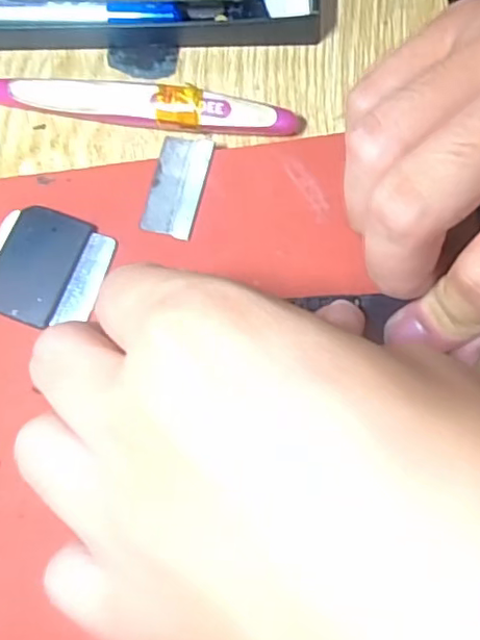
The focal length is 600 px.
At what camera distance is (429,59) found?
0.166m

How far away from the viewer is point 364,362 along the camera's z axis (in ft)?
0.353

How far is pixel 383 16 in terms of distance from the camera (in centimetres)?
24.3

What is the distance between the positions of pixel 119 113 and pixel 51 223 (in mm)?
49

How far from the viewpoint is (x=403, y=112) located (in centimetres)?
15.2

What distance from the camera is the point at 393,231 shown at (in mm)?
151

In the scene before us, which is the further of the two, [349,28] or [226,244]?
[349,28]

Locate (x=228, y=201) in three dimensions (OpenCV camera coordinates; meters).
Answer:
(-0.004, -0.043, 0.217)

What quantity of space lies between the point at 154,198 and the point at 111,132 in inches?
1.49

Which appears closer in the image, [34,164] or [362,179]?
[362,179]

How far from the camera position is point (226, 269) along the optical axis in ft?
0.690

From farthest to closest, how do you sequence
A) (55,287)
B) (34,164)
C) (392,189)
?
(34,164)
(55,287)
(392,189)

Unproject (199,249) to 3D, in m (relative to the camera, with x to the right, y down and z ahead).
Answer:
(-0.014, -0.025, 0.212)

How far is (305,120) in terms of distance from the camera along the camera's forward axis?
0.233m

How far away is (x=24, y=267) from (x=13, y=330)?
0.022 m

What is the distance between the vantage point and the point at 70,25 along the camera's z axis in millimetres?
239

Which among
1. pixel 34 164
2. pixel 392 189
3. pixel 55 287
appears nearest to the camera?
pixel 392 189

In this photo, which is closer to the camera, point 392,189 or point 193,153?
point 392,189

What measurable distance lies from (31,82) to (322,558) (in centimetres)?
20.5

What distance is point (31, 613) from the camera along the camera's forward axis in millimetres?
186

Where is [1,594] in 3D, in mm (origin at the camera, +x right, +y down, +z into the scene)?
(-73, 84, 187)

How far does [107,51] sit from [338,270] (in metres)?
0.131

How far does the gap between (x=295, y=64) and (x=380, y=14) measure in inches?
1.67
